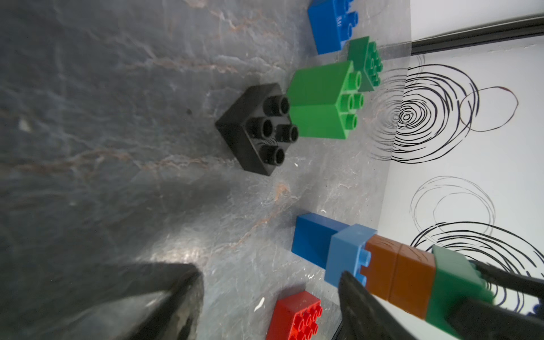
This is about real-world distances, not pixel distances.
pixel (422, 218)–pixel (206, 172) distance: 77cm
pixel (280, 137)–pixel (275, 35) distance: 6cm
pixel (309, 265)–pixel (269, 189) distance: 13cm
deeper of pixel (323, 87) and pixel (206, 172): pixel (323, 87)
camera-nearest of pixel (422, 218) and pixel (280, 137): pixel (280, 137)
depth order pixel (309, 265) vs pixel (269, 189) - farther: pixel (309, 265)
